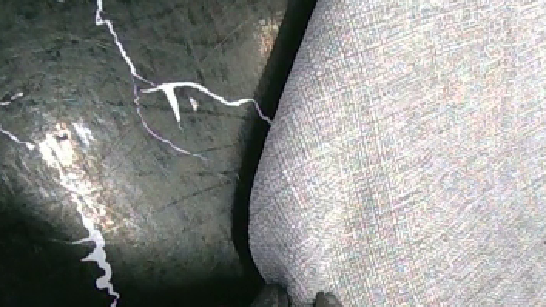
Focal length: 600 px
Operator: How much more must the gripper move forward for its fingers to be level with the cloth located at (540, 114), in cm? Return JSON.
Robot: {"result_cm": 7}
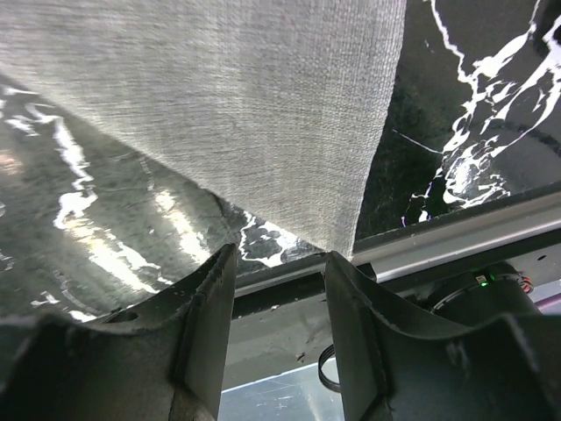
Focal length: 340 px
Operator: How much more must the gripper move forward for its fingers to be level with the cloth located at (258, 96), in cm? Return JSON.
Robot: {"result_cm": 2}
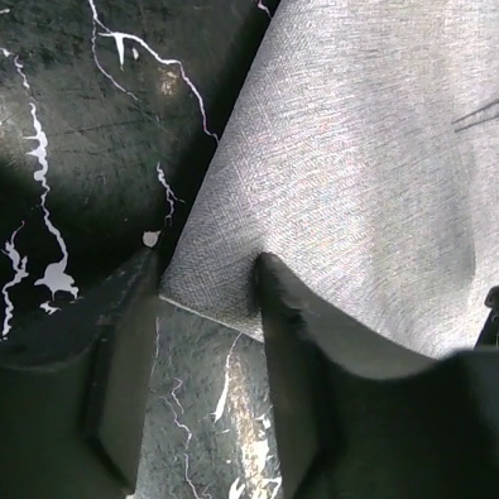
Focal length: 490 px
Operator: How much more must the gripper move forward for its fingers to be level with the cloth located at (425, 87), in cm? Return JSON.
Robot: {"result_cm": 10}
